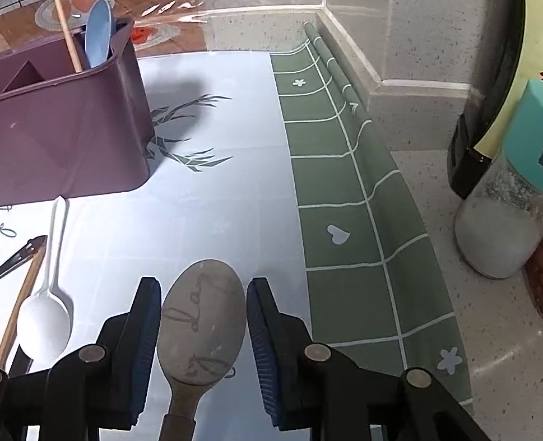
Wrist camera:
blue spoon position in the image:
97,35
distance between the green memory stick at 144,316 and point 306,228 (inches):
no green memory stick in this image
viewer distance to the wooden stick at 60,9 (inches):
7.0
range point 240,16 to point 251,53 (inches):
1.9
